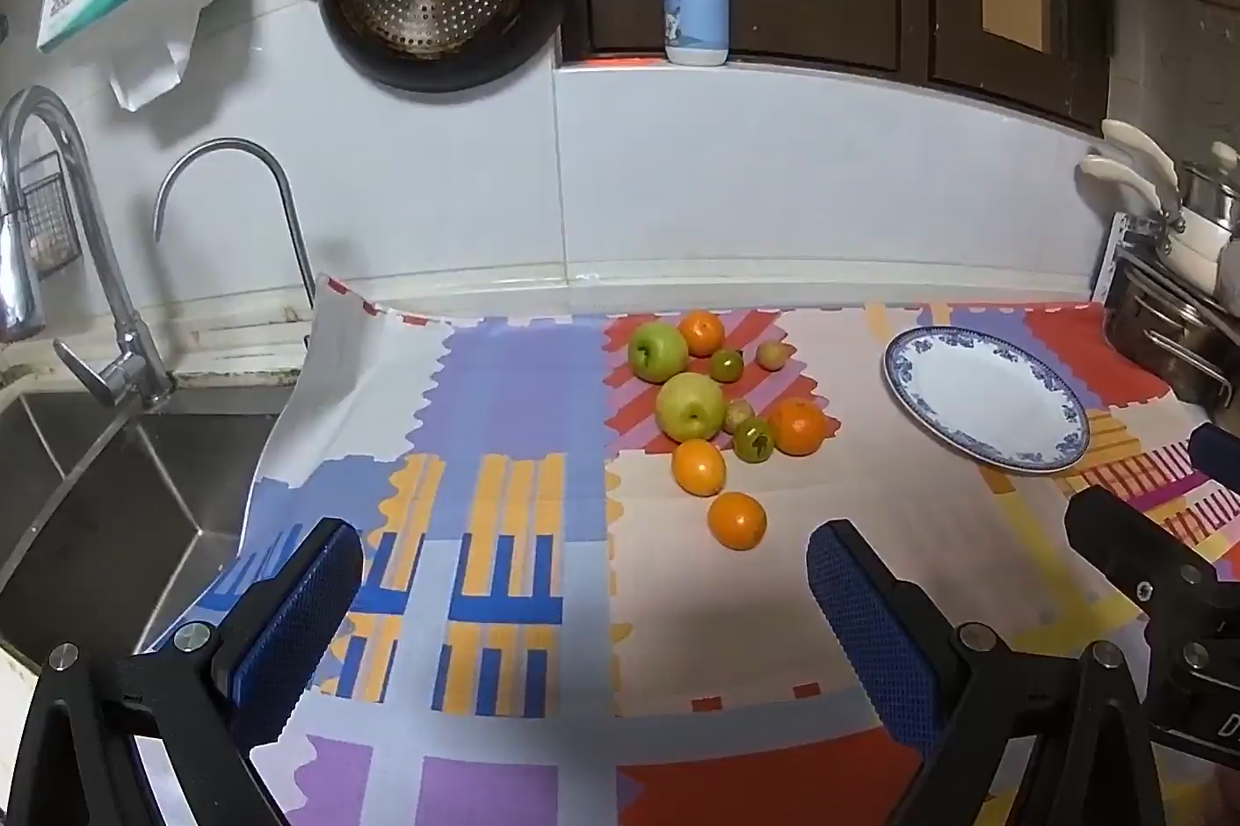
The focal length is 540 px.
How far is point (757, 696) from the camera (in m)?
0.215
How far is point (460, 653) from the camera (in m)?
0.244
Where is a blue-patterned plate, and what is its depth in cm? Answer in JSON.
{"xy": [997, 404], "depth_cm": 38.0}
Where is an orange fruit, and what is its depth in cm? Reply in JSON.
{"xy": [734, 516], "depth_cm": 28.6}
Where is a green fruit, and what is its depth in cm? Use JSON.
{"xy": [656, 345], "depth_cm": 42.2}
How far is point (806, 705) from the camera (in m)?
0.206
